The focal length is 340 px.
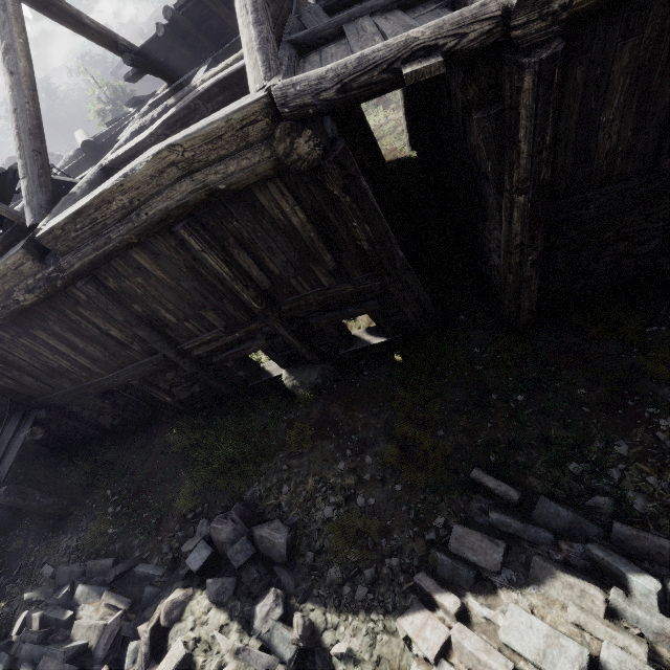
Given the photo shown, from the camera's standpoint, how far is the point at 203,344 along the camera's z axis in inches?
276

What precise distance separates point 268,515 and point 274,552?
30.2 inches

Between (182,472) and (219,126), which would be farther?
(182,472)

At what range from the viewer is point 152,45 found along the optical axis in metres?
9.01

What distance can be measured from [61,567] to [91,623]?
2063 mm

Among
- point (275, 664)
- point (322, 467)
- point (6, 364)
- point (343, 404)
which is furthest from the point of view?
point (6, 364)

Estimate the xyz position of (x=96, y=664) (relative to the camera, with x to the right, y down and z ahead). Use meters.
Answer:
(-3.79, 5.23, 5.32)

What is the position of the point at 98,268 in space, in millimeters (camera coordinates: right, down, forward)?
(-3978, -1120, 5645)

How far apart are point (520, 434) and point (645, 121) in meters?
4.45

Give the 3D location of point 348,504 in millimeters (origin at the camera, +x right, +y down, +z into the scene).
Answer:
(220, 2849, 5645)

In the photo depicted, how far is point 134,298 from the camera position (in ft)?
20.0

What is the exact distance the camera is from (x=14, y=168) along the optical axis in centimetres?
639

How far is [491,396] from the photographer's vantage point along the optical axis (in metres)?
5.88

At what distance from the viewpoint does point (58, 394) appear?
27.3 feet

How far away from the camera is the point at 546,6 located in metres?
3.26

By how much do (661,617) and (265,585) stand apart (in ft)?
15.8

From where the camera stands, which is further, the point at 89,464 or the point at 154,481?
the point at 89,464

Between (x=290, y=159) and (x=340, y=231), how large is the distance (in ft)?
4.26

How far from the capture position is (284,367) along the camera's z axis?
762cm

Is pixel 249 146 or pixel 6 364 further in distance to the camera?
pixel 6 364

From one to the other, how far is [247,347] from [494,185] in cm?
525

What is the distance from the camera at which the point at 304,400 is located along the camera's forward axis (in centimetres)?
730

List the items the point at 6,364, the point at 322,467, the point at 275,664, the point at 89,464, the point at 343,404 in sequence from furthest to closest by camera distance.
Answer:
the point at 89,464, the point at 6,364, the point at 343,404, the point at 322,467, the point at 275,664
